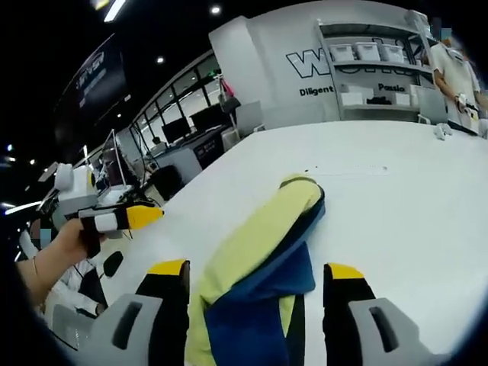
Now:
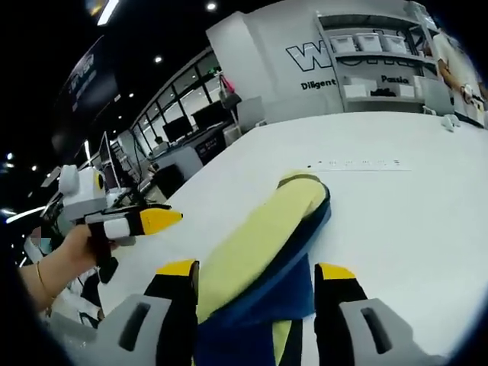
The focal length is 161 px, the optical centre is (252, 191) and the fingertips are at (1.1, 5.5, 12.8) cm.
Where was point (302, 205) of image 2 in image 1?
[300, 203]
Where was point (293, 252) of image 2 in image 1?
[294, 239]
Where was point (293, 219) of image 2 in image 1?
[292, 215]
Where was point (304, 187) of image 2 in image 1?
[302, 188]
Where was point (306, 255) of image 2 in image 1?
[304, 242]
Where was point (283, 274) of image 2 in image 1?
[284, 258]
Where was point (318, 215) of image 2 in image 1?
[314, 211]
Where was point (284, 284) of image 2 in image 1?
[285, 265]
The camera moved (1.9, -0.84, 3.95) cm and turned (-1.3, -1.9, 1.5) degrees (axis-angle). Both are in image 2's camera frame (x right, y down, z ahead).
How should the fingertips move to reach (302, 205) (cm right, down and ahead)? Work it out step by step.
Same point in image 1: (300, 203)
Lens distortion: small
Without the rotation = (300, 203) rotated by (1.3, 1.9, -1.5) degrees = (306, 198)
Parallax in y = 198 - 205 = -7 px, too small to triangulate
Depth ≈ 19.6 cm
Right of the camera = (x - centre x) * depth / focal length = (302 - 252) * 19.6 / 161 = 6.1 cm
Down from the camera = (y - centre y) * depth / focal length = (205 - 191) * 19.6 / 161 = 1.7 cm
Offset = (right, down, depth) - fingertips = (6.1, 1.7, 19.6) - (1.1, 5.5, 12.8) = (5.0, -3.8, 6.8) cm
Between the fingers? no
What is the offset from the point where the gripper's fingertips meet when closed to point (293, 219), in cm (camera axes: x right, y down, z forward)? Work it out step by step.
Same point in image 1: (292, 215)
Lens distortion: too large to triangulate
Depth ≈ 18.1 cm
Right of the camera = (x - centre x) * depth / focal length = (293 - 252) * 18.1 / 161 = 4.6 cm
Down from the camera = (y - centre y) * depth / focal length = (219 - 191) * 18.1 / 161 = 3.1 cm
Offset = (right, down, depth) - fingertips = (4.6, 3.1, 18.1) - (1.1, 5.5, 12.8) = (3.5, -2.4, 5.3) cm
Between the fingers? no
